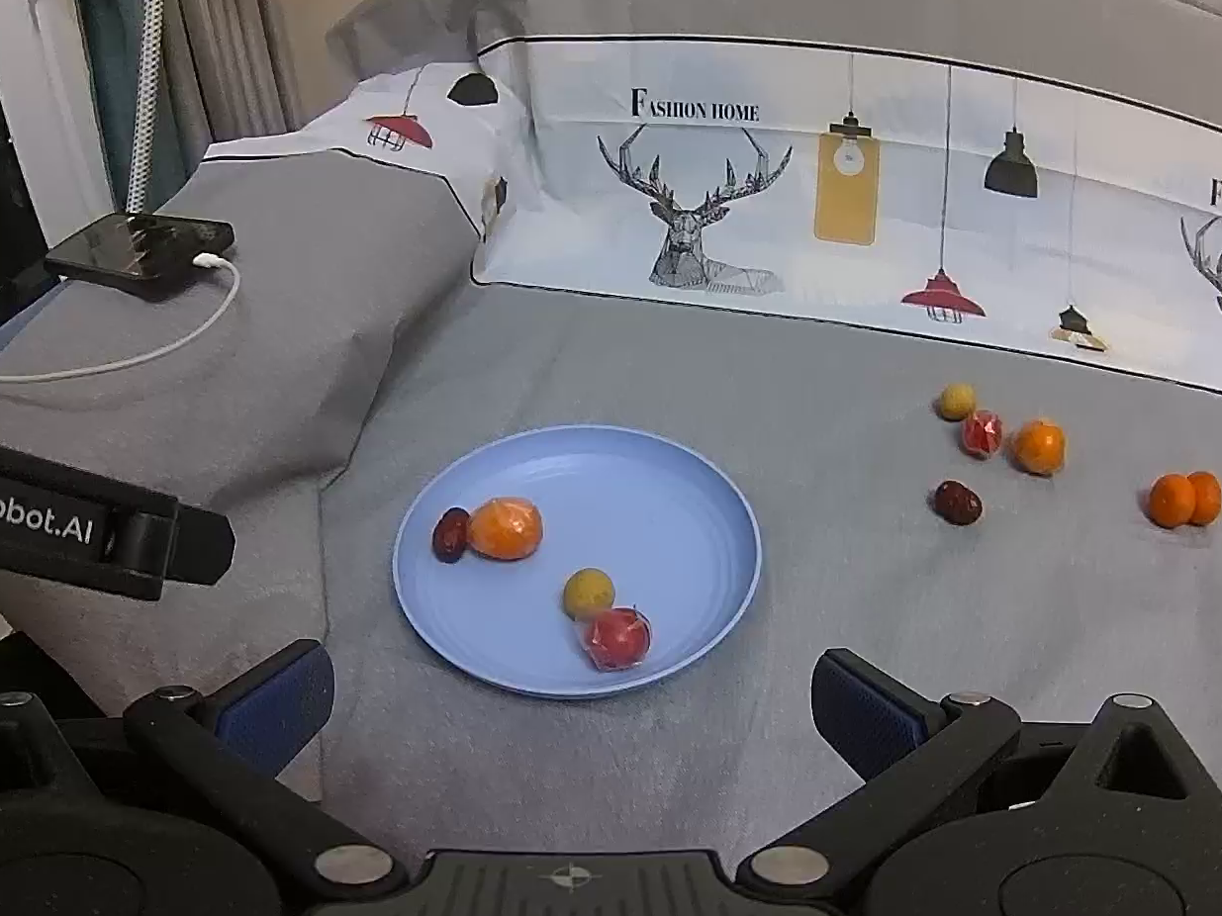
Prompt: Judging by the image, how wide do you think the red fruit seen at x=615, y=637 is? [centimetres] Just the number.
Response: 3

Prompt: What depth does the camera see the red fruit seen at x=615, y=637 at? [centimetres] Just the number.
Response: 35

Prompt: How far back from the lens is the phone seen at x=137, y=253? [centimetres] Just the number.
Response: 40

